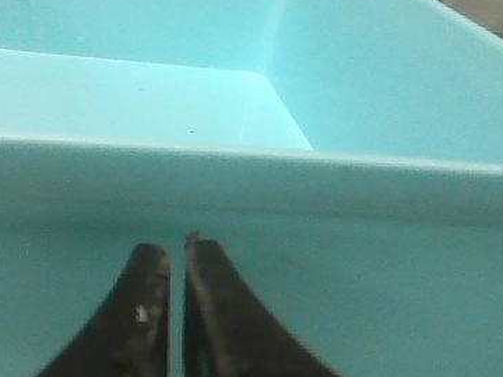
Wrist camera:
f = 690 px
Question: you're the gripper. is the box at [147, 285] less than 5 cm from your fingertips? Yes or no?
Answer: yes

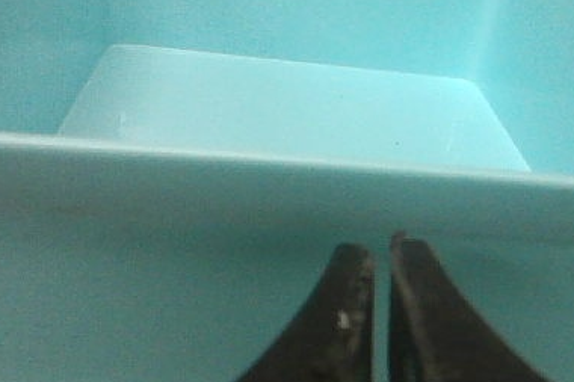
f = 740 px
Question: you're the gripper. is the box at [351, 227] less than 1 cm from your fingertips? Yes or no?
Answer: no

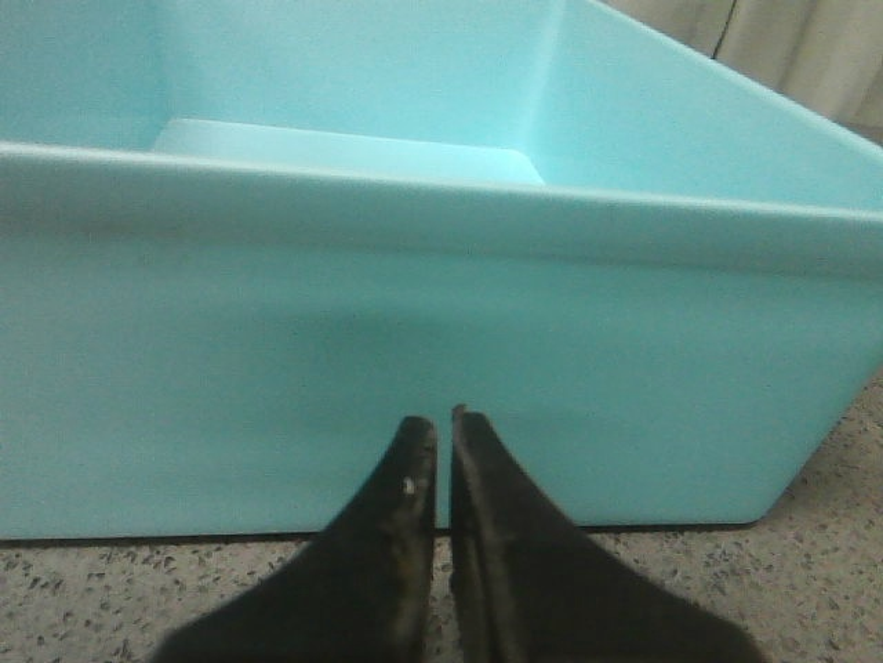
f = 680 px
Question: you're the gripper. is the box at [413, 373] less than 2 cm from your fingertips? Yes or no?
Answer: no

